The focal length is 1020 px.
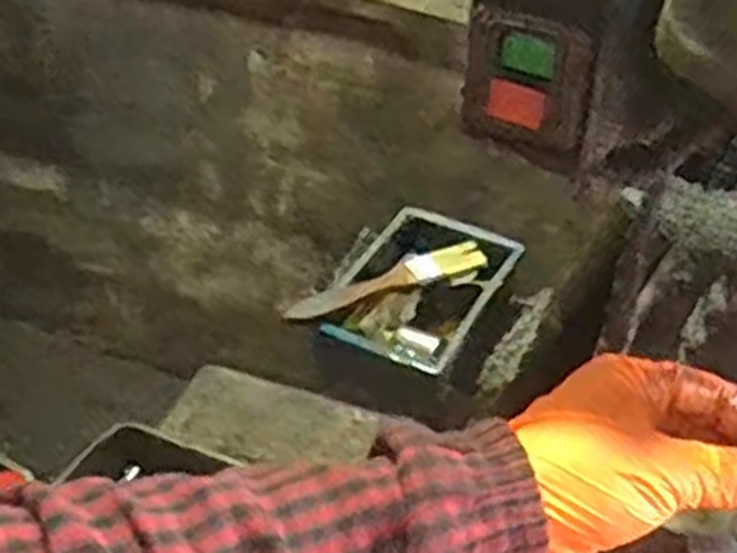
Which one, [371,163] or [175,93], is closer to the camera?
[371,163]

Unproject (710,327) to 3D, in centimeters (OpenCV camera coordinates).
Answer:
(21.7, 3.2, 64.6)

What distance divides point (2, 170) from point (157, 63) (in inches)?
17.76

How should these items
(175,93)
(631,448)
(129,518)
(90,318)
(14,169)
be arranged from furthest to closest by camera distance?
(90,318), (14,169), (175,93), (631,448), (129,518)

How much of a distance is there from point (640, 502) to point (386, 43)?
109.3cm

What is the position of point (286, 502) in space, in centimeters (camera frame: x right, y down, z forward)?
(-3.1, 8.5, 38.4)

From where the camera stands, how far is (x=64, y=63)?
1.76 metres

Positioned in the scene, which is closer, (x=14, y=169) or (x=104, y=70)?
(x=104, y=70)

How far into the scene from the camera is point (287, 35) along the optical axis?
4.851ft

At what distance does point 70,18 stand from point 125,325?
702 mm

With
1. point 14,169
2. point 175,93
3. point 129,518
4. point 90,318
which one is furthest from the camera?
point 90,318

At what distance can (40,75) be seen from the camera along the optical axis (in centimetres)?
179.4

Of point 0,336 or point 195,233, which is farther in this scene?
point 0,336

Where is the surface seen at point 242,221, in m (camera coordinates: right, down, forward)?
(-0.216, -0.095, 1.754)

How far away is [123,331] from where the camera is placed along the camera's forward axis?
85.07 inches

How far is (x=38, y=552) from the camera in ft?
1.14

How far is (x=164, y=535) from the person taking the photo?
358 millimetres

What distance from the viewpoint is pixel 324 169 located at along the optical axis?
1.62 metres

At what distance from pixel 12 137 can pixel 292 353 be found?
665 mm

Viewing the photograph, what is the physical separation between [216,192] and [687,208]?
1374 mm

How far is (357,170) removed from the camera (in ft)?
5.27

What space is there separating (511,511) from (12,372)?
6.676ft

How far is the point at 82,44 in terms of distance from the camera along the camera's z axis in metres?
1.72
